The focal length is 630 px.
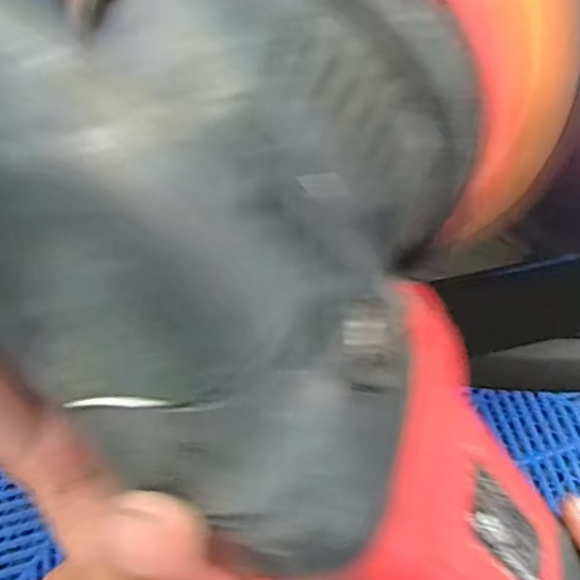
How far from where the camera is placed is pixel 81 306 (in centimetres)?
11.1

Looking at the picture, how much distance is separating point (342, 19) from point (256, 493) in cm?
9.7

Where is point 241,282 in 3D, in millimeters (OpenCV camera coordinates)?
(-8, -1, 113)

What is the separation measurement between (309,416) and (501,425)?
2.542 ft

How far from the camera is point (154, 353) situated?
0.114 m

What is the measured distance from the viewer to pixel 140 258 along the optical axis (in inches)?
4.19

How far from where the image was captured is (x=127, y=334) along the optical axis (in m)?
0.113

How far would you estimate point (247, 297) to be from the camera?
114 mm

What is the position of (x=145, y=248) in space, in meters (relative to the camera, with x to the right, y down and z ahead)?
(-0.022, -0.006, 0.106)

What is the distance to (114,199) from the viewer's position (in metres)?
0.104

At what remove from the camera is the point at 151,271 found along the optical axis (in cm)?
10.8

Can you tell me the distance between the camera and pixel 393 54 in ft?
0.468

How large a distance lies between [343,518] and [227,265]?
0.183 feet

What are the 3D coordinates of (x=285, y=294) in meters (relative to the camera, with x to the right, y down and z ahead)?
(0.000, 0.001, 0.118)

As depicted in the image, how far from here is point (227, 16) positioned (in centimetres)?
14.3

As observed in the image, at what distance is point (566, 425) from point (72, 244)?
84.2 cm
